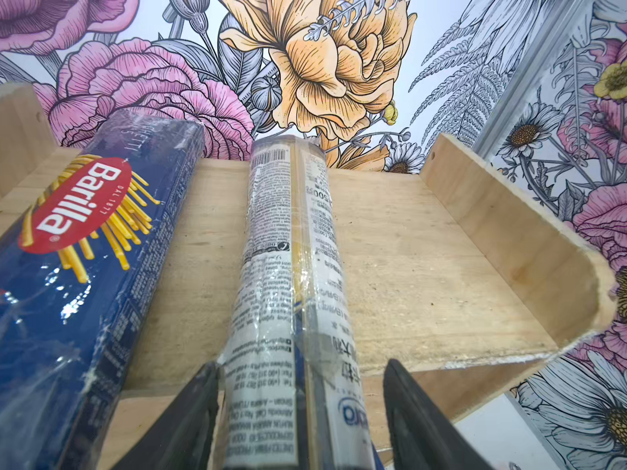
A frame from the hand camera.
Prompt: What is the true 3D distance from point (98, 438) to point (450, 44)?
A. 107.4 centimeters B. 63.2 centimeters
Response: B

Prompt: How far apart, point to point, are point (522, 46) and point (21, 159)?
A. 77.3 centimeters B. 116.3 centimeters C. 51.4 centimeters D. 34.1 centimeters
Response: A

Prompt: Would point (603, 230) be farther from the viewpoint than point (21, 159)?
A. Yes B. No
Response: A

